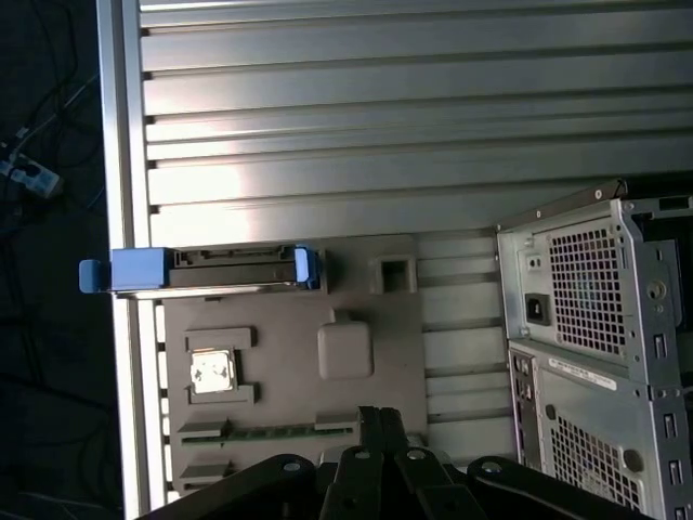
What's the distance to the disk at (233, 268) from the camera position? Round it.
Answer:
Around 22cm.
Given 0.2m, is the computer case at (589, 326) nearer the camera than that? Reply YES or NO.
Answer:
NO.
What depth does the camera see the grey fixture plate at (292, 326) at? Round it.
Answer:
Around 36cm.
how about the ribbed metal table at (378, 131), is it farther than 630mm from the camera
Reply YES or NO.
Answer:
NO.
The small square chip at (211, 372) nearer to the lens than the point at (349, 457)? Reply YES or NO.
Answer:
NO.
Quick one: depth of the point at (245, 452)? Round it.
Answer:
Around 36cm.
